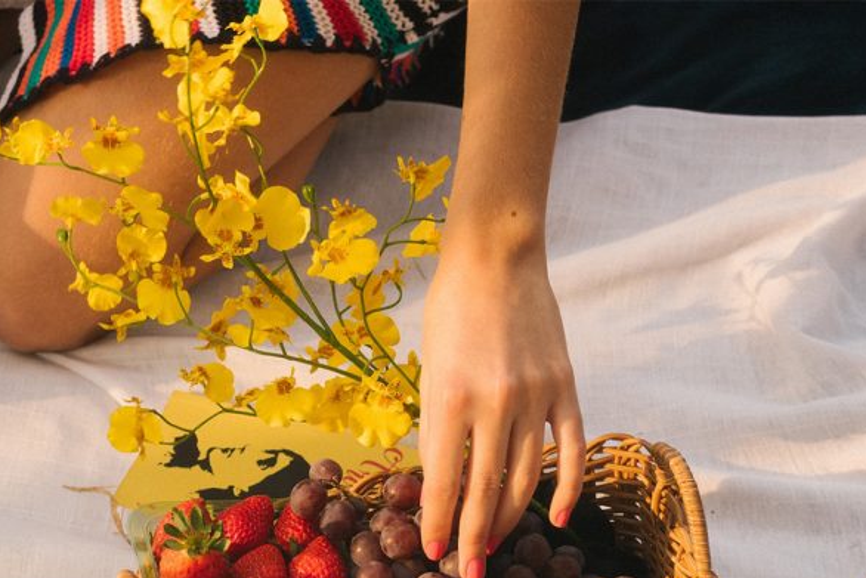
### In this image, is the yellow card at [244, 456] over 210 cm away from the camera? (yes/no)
No.

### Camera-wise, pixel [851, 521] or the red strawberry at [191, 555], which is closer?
red strawberry at [191, 555]

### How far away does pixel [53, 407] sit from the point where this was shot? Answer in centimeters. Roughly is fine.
140

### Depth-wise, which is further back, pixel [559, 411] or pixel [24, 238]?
pixel [24, 238]

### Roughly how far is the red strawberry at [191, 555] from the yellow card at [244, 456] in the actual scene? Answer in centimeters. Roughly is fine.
23

